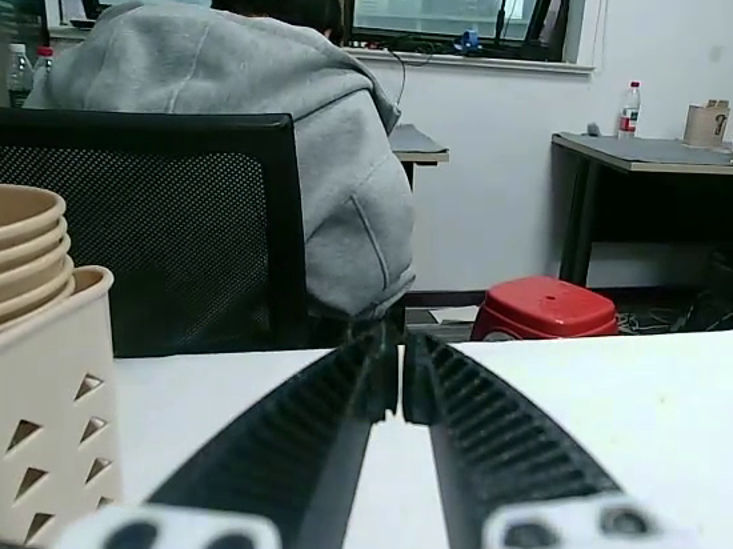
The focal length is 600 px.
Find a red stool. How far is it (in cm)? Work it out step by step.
Position in the image: (529, 308)
Edges: (481, 309), (614, 306)
Apparent size = sqrt((614 - 481)^2 + (309 - 306)^2) = 133 px
Real size: about 23.4 cm
Depth = focal length * real size / apparent size = 600 * 23.4 / 133 = 105.6 cm
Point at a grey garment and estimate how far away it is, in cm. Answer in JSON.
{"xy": [152, 59], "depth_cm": 57.1}
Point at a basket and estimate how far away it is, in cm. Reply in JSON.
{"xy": [57, 475], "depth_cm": 17.4}
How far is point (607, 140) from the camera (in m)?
1.506
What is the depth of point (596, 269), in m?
1.548
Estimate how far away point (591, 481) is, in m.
0.085
